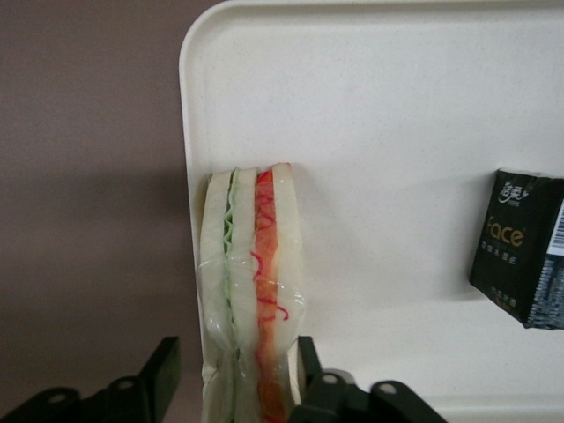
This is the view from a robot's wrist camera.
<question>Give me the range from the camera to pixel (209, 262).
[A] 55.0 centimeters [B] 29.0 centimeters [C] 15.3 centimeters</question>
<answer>[C]</answer>
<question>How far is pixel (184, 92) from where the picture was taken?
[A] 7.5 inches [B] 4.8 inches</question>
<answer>[A]</answer>
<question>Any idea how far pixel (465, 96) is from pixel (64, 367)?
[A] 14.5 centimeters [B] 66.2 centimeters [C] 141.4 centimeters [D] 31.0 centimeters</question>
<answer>[D]</answer>
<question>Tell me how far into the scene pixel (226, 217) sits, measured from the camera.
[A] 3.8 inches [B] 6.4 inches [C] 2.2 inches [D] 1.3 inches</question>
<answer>[B]</answer>
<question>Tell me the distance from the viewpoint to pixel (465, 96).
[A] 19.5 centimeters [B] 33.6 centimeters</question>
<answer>[A]</answer>
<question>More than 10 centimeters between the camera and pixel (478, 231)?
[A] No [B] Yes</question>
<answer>[B]</answer>
